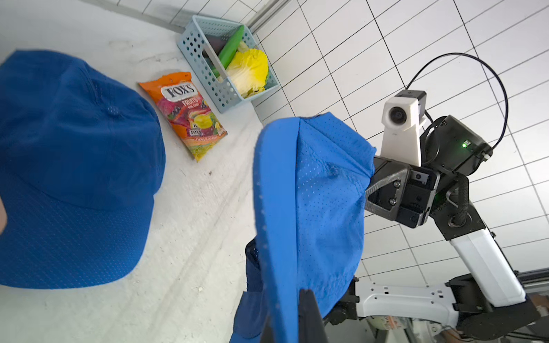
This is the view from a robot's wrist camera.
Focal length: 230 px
- the baseball cap seen at <319, 207> z-depth: 6.2 inches.
- the vegetable basket seen at <198, 56> distance from lens: 22.4 inches.
- pixel <314, 308> distance from lens: 3.0 inches.
- pixel <162, 28> camera depth: 22.0 inches.
- relative depth pixel <157, 294> wrt pixel <107, 322>: 2.3 inches.
- pixel <375, 250> z-depth: 31.5 inches.
- distance between the vegetable basket seen at <198, 56> and the baseball cap seen at <319, 207>: 21.5 inches.
